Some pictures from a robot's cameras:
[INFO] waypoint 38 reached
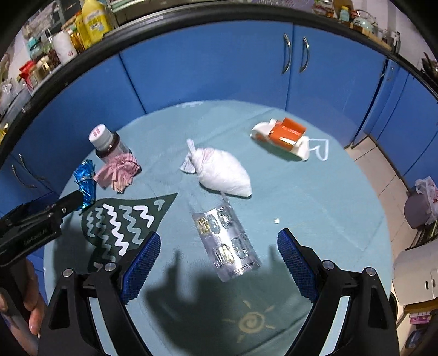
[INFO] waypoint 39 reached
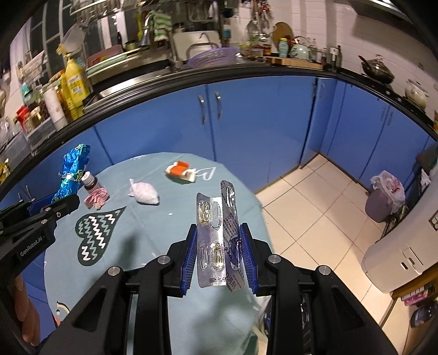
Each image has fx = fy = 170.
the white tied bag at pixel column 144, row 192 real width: 46 millimeters
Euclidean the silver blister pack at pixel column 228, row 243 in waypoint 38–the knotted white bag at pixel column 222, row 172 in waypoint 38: 72 millimeters
